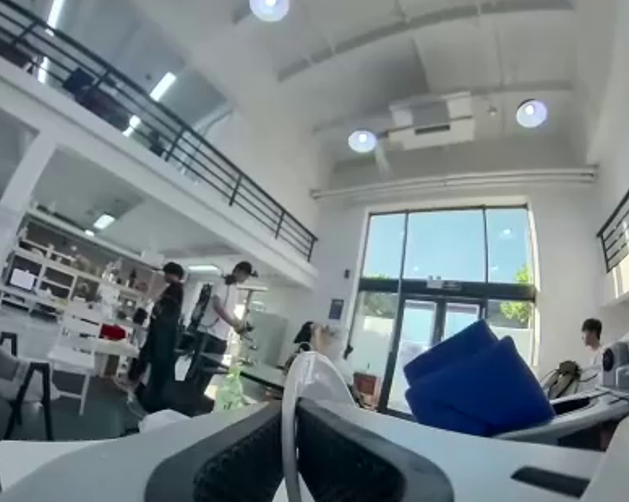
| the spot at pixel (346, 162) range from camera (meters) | 6.497 |
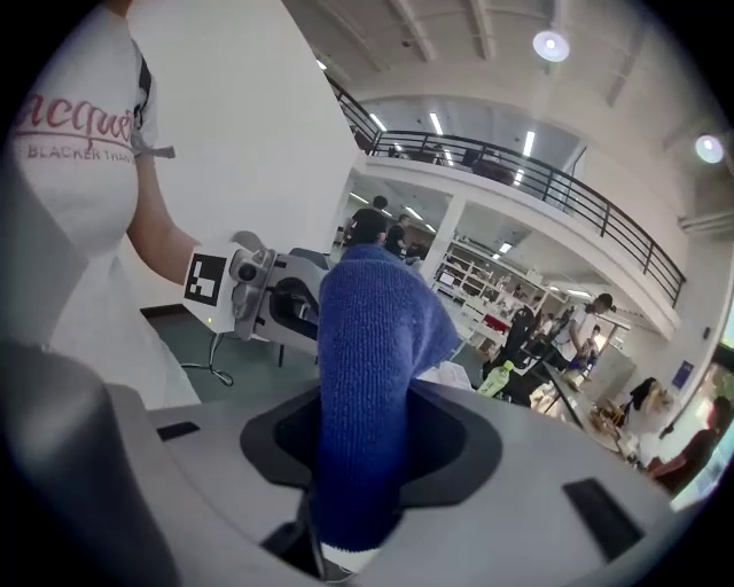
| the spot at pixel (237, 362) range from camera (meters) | 1.145 |
